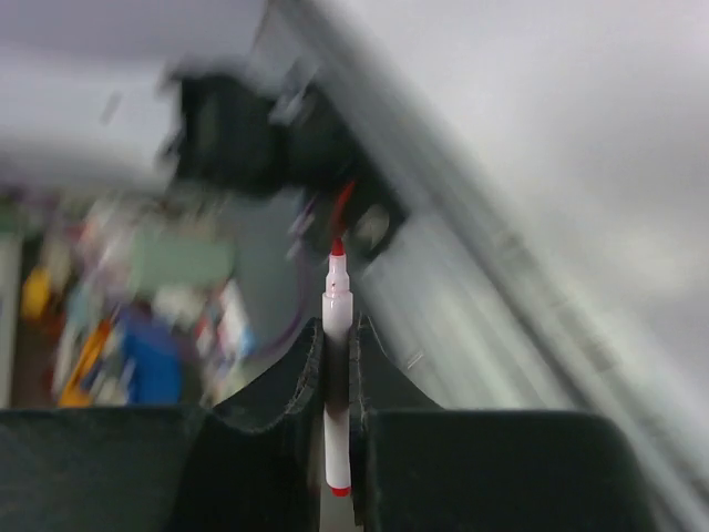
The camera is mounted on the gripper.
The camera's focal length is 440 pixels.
For this image, determine the depth of the spot at pixel x=242, y=378. [inches]

22.5 in

Say the depth of the spot at pixel x=265, y=94. [inches]

12.3 in

For this image, determine the depth of the spot at pixel x=64, y=159. [inches]

10.7 in

